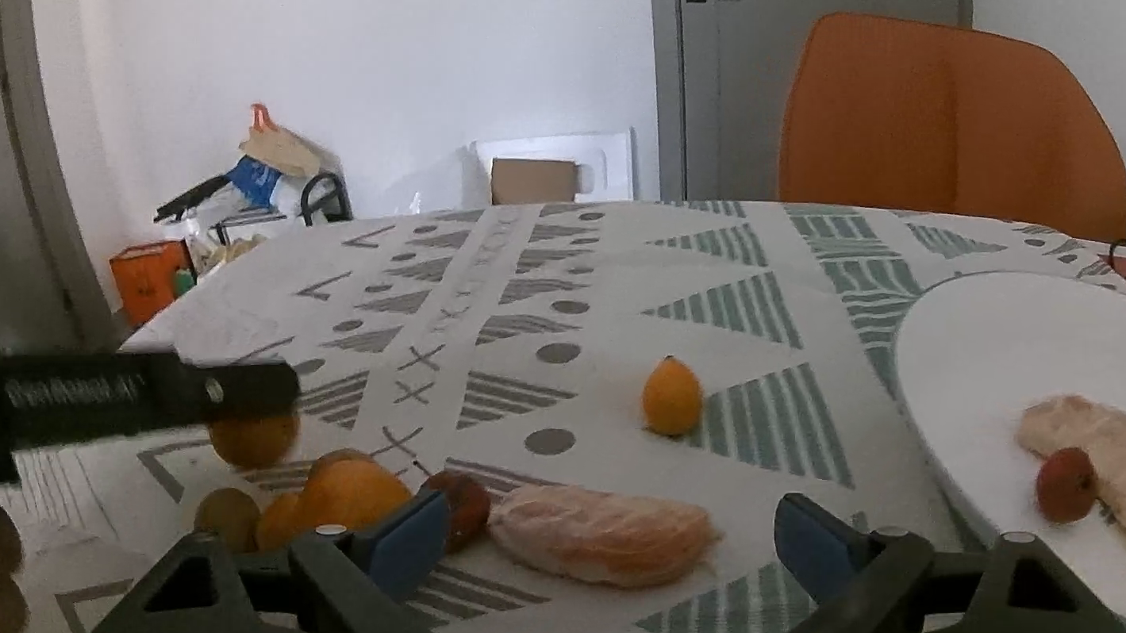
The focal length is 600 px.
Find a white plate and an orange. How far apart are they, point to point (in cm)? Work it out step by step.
White plate: pixel (988, 346), depth ≈ 21.7 cm
Orange: pixel (670, 396), depth ≈ 21.7 cm
Gap in the image plane ≈ 14.0 cm
Depth gap = 21.7 - 21.7 = 0.0 cm
Total distance = √(gap in the image plane² + depth gap²) = √(14.0² + 0.0²) = 14.0 cm
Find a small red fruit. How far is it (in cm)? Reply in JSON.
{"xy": [1067, 492], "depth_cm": 14.8}
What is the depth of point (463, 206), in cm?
151.3
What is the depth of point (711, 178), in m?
1.590
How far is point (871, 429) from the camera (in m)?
0.213
